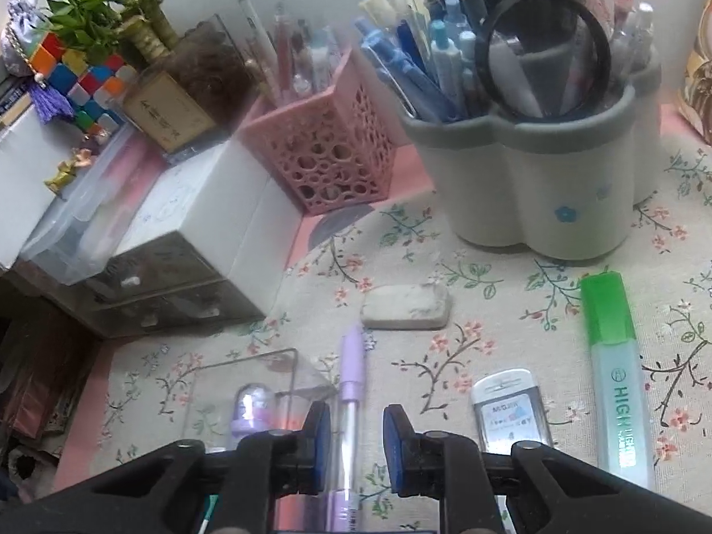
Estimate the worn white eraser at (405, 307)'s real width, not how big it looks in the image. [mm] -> 27 mm.
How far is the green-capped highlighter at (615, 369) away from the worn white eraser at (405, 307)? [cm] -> 11.8 cm.
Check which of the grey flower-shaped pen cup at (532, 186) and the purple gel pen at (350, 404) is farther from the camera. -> The purple gel pen.
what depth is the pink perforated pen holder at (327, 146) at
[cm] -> 27.6 cm.
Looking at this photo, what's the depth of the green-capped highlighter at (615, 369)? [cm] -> 16.1 cm.
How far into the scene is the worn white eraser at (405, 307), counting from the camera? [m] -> 0.236 m.
